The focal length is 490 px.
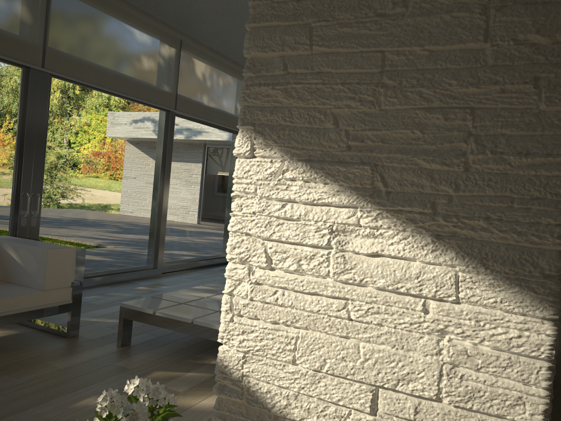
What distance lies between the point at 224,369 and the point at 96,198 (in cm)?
441

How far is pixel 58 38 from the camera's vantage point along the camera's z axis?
4493 millimetres

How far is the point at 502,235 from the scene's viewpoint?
2.93 ft

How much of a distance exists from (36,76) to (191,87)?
2.24 metres

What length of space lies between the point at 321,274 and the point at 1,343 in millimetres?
3001

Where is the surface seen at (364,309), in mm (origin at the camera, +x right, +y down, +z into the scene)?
(173, 218, 1001)

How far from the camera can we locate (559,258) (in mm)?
856

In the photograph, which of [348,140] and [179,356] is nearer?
[348,140]

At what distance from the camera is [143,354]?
10.7ft

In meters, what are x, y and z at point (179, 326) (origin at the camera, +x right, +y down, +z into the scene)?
(-0.65, 0.79, 3.13)

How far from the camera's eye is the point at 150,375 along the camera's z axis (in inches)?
114

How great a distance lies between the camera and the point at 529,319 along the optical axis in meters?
0.87

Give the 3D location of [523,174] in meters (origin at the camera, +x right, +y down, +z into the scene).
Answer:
(0.44, -0.05, 0.88)

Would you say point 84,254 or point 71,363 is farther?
point 84,254

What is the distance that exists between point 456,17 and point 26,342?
338 centimetres

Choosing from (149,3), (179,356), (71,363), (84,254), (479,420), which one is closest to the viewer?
(479,420)

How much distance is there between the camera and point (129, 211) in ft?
18.3

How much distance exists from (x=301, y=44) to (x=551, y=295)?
71 centimetres

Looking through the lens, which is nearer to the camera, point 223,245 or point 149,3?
point 149,3

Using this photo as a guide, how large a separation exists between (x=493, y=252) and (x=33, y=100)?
14.6 ft

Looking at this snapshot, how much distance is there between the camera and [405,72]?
98cm

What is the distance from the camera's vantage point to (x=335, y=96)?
1.04m

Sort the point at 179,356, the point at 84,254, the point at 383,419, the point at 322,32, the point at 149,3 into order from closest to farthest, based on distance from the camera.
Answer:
the point at 383,419 → the point at 322,32 → the point at 179,356 → the point at 84,254 → the point at 149,3
